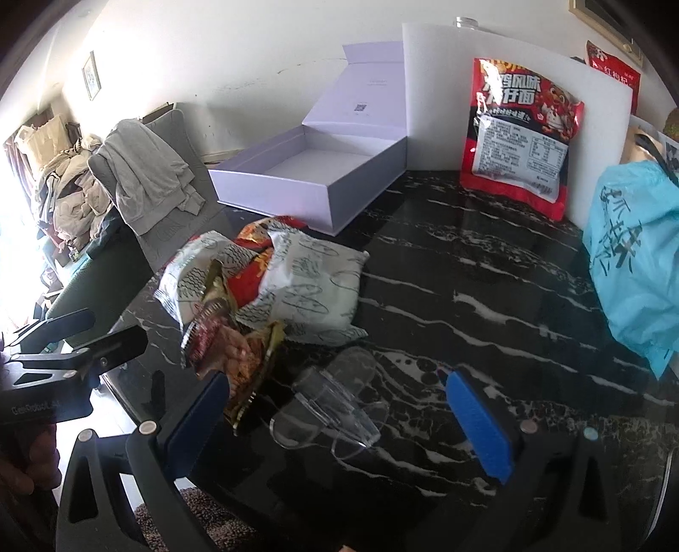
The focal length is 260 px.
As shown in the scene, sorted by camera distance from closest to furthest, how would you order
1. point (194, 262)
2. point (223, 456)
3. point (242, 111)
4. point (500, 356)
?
point (223, 456) → point (500, 356) → point (194, 262) → point (242, 111)

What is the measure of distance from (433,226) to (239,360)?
0.769ft

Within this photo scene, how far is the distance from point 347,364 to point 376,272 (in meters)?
0.091

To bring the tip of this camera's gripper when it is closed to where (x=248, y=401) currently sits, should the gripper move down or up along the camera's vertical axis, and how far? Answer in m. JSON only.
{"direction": "down", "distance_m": 0.028}

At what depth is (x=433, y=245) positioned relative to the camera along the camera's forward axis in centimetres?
24.7

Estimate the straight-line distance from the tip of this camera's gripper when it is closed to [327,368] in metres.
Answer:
0.051

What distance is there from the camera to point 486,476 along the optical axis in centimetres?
11.3

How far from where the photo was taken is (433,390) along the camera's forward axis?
0.157 meters

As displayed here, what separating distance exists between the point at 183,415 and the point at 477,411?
10.2cm

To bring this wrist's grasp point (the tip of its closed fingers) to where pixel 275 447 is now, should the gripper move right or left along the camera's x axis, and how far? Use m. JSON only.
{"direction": "left", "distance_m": 0.040}

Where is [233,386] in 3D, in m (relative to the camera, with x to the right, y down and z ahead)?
(-0.063, 0.056, 0.143)

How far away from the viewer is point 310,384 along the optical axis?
0.560 feet

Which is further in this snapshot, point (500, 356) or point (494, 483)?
point (500, 356)

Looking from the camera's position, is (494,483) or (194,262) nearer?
(494,483)

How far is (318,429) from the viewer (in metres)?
0.150

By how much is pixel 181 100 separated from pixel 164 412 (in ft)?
3.970

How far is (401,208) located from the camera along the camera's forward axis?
0.963ft

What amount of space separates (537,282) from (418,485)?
0.211 meters

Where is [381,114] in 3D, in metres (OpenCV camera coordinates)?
(0.074, -0.301, 0.356)

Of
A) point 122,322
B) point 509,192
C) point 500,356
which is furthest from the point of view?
point 509,192

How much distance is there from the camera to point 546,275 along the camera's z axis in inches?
8.05

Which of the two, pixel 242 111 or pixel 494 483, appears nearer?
pixel 494 483

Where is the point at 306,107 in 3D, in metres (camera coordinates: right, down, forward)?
(-0.093, -0.564, 0.637)

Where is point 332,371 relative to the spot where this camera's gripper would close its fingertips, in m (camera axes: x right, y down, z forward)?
(-0.004, 0.017, 0.046)

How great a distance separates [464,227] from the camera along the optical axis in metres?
0.261

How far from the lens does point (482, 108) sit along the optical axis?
241 mm

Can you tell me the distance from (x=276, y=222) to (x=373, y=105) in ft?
1.080
